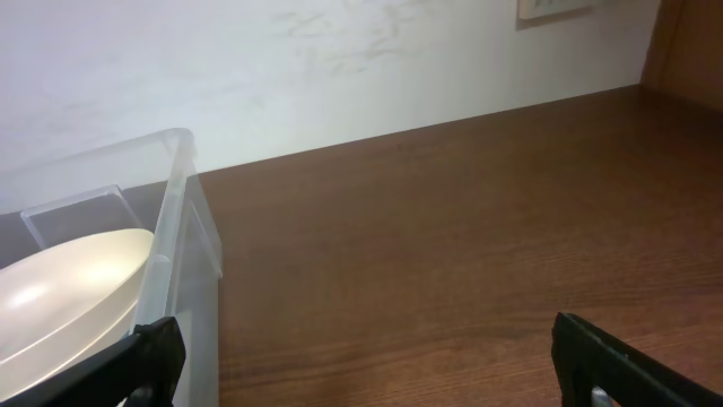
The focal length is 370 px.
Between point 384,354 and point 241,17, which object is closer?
point 384,354

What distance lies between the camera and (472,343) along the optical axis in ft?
0.90

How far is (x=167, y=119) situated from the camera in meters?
0.57

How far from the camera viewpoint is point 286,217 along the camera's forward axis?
18.16 inches

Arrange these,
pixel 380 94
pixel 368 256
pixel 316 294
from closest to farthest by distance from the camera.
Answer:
pixel 316 294 < pixel 368 256 < pixel 380 94

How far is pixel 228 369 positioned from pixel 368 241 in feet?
0.59

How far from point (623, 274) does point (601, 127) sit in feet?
1.00

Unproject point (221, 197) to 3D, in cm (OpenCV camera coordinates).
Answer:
(-19.9, -0.7, 53.4)

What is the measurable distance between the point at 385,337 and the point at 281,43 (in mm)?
437

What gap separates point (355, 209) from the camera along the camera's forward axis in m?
0.45

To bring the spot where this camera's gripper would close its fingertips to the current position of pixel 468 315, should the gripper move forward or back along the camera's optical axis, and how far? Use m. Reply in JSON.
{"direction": "forward", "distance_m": 0.199}

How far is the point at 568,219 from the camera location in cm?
37.0

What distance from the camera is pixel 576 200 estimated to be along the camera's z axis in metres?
0.39

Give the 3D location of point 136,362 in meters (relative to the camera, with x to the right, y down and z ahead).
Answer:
(-0.047, 0.034, 0.077)

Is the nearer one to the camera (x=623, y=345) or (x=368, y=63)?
(x=623, y=345)

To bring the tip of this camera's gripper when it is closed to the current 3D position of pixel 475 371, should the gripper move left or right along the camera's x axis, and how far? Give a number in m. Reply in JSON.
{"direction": "right", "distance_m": 0.082}

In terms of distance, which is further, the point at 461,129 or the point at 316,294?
the point at 461,129

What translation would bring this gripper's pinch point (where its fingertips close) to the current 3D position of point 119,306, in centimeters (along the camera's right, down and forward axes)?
(-16.9, 3.9, 16.3)

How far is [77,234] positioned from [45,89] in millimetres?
274

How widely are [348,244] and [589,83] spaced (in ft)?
1.70

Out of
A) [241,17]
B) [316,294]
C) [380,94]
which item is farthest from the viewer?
[380,94]

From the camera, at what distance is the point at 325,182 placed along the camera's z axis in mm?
519

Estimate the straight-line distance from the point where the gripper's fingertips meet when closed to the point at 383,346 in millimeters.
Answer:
204

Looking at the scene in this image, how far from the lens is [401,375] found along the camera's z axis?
26.1cm

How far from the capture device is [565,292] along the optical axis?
29.6 centimetres

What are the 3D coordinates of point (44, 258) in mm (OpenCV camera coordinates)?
(-309, 55, 358)

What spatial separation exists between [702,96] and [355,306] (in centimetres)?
60.1
